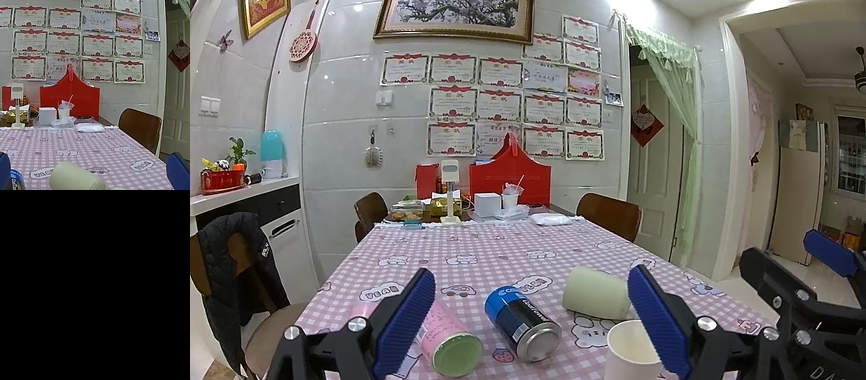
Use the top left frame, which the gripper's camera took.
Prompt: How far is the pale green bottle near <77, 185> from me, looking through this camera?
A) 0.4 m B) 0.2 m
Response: A) 0.4 m

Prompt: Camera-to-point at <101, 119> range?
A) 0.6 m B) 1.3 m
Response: B) 1.3 m

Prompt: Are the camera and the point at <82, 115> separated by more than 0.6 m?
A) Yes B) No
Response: A) Yes

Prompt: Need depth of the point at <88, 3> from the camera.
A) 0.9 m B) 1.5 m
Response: B) 1.5 m

